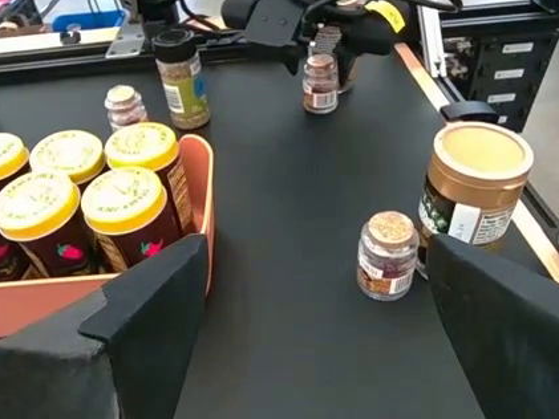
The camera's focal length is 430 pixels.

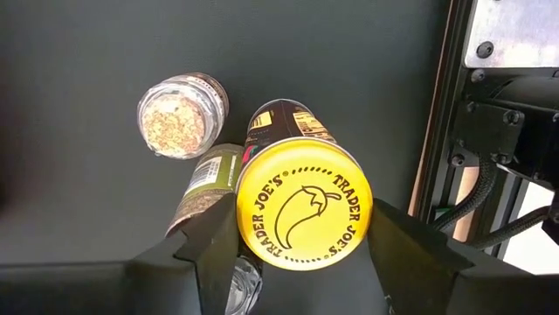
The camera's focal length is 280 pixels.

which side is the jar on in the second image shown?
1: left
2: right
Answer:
1: left
